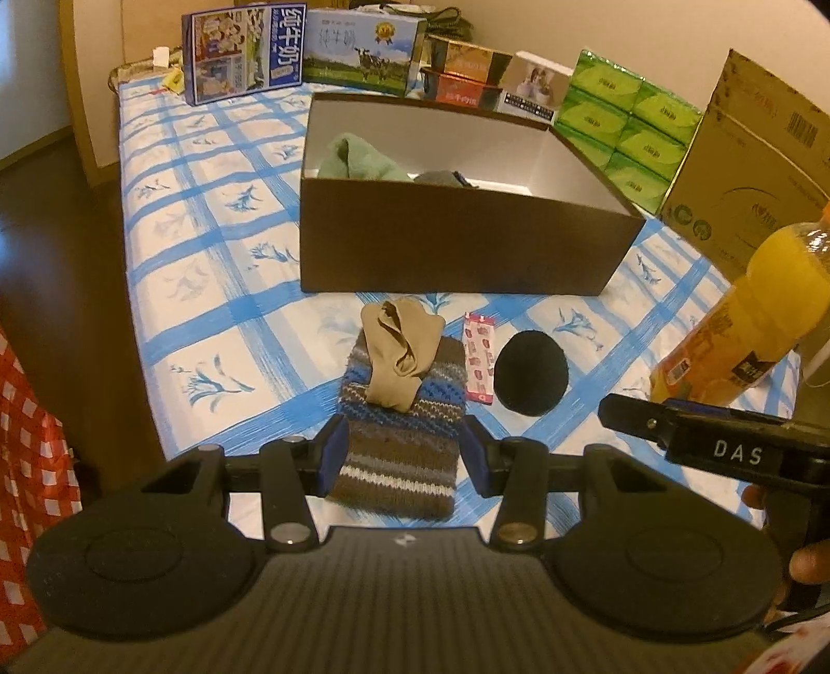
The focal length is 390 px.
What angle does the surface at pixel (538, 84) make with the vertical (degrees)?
2
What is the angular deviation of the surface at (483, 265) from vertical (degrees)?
0
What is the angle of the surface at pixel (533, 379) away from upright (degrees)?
82
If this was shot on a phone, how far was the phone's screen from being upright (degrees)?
50
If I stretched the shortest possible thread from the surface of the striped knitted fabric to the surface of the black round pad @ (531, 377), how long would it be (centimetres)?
3.4
